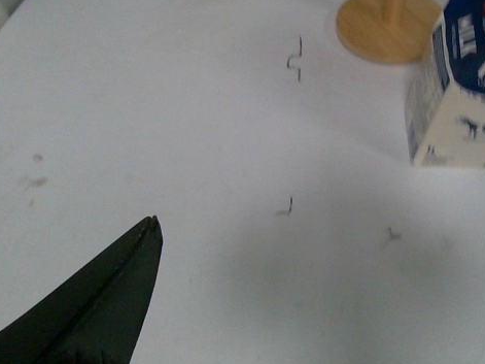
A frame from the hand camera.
### Sideways adjustment for the milk seen at 480,86?
A: left by 11.3 cm
B: right by 11.3 cm
B: right by 11.3 cm

### Would the milk seen at 480,86 remain out ahead of the end effector after it moves 8.8 cm forward?
A: No
B: Yes
B: Yes

